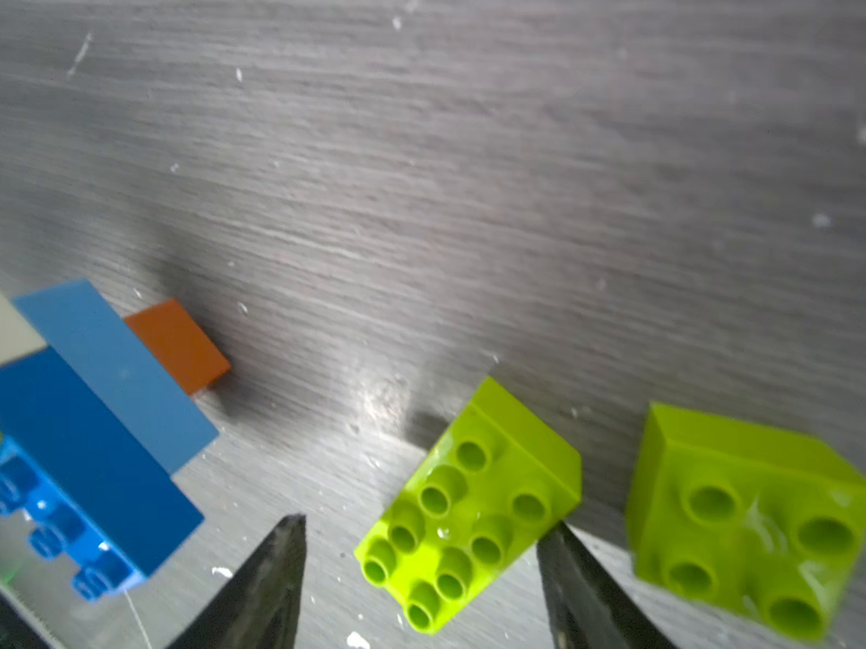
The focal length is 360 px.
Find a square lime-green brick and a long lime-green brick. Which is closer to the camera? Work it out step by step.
Square lime-green brick: pixel (747, 522), depth ≈ 6.9 cm
Long lime-green brick: pixel (472, 517), depth ≈ 9.1 cm
Comparison: 6.9 < 9.1
Closer to the camera: square lime-green brick
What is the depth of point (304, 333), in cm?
12.4
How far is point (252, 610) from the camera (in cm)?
7.2
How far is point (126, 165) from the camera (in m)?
0.14
